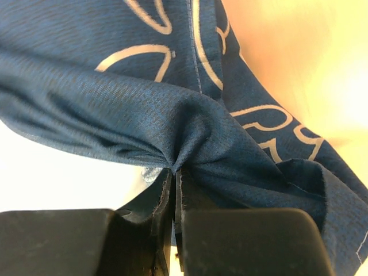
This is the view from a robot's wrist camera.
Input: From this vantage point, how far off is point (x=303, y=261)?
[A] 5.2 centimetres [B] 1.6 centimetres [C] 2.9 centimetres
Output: C
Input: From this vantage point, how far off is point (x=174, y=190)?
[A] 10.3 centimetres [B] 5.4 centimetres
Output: A
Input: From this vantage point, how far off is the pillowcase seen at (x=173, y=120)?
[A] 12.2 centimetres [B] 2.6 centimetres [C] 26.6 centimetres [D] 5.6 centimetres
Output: A
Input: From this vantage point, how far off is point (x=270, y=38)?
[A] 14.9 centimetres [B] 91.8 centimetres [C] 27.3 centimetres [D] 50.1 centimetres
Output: C
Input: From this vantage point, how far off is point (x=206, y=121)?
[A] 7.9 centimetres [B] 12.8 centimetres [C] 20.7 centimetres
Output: B
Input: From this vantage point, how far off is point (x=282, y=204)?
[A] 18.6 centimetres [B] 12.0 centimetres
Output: B
